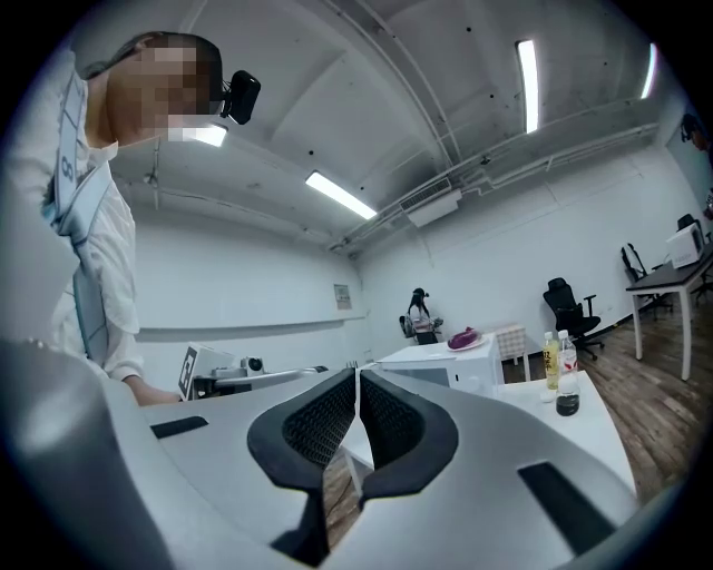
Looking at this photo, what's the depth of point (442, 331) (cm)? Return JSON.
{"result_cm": 290.3}
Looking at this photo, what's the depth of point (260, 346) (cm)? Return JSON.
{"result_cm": 219.9}
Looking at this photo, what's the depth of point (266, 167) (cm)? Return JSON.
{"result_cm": 183.5}
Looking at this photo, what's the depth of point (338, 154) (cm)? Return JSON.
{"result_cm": 200.5}
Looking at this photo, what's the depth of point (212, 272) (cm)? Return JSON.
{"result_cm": 191.8}
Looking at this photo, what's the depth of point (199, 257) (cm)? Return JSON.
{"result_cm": 182.3}
